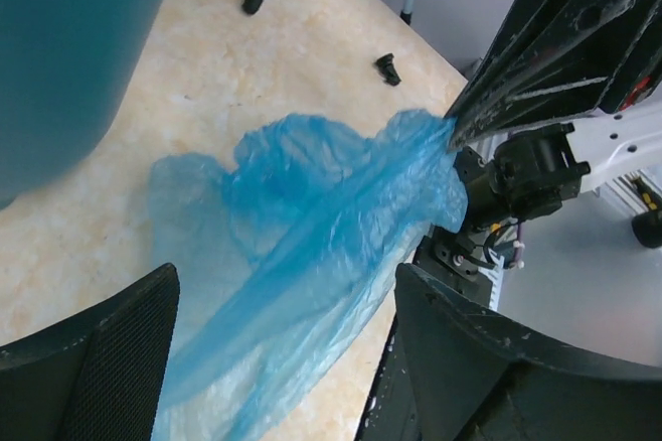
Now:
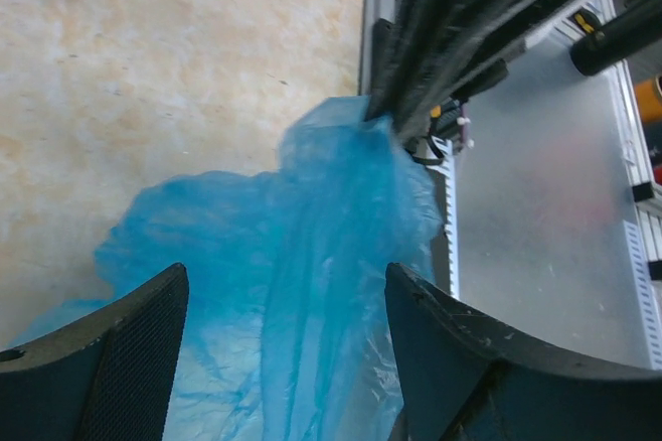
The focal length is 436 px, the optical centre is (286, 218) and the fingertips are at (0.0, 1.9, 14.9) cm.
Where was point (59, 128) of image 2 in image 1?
[216, 148]
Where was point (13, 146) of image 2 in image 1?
[184, 149]
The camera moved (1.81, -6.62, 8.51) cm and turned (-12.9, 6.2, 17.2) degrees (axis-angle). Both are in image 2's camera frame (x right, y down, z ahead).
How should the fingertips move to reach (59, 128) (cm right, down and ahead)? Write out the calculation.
Match in image 1: (216, 148)
Lens distortion: small
With the camera's turn undone = (216, 148) rotated by (12.9, -6.2, -17.2) degrees = (127, 74)
Parallax in x = 127 - 59 = 68 px
Pixels from centre = 127 - 286 = -159 px
Depth = (focal length · move right - pixels from centre · move ahead) / parallax = (436 · 1.81 - (-159) · 8.51) / 68 = (789.16 - (-1353.09)) / 68 = 2142.25 / 68 = 31.5 cm
Right of the camera ≈ -16.6 cm
Down from the camera ≈ -6.6 cm
From the fingertips = (right, down, depth) - fingertips = (-16.6, -6.6, 31.5) - (0.0, 1.9, 14.9) = (-16.6, -8.5, 16.6) cm
Between the fingers? no
